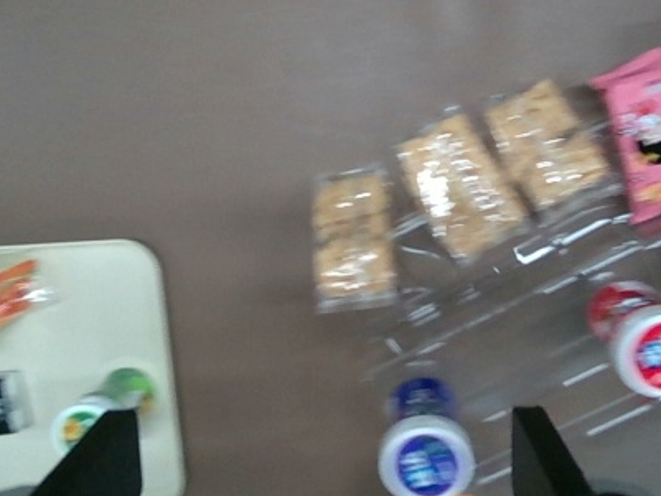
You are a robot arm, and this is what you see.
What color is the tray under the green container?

white

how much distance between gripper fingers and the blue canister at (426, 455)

Roughly 27.9 centimetres.

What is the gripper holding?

The gripper doesn't appear to be holding anything.

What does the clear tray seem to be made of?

transparent plastic

